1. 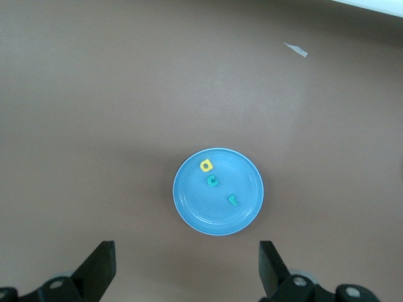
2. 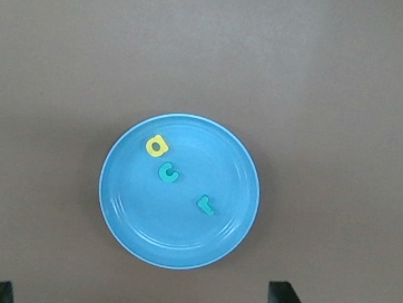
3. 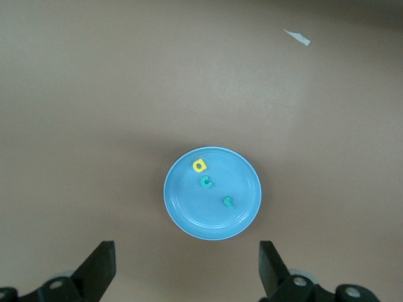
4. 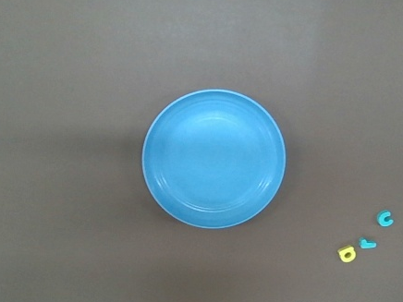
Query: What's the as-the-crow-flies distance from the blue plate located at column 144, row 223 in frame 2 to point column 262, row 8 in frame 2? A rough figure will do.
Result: Approx. 31 cm.
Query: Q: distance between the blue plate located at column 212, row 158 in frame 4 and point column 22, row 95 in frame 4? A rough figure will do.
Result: Approx. 27 cm.
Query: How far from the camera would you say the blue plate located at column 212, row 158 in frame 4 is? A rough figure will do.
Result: Approx. 52 cm.
